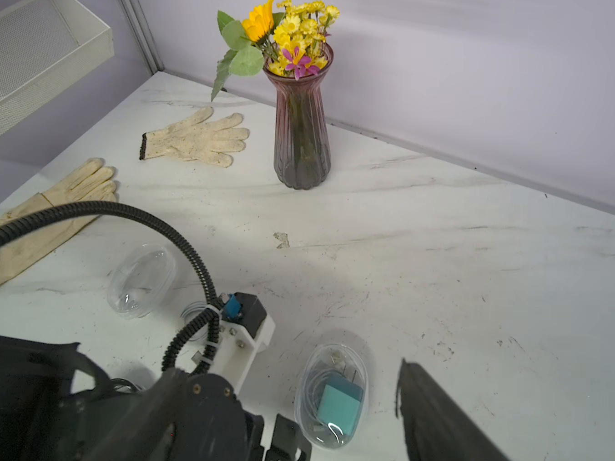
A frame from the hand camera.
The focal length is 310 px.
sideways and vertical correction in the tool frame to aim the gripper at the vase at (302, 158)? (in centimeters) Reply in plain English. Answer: To line the gripper up with the vase at (302, 158) in its own frame, it should move 1.8 centimeters to the right and 7.1 centimeters down.
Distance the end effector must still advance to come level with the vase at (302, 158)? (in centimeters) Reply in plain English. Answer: The forward offset of the vase at (302, 158) from the gripper's fingertips along the gripper's axis is 42.6 centimeters.
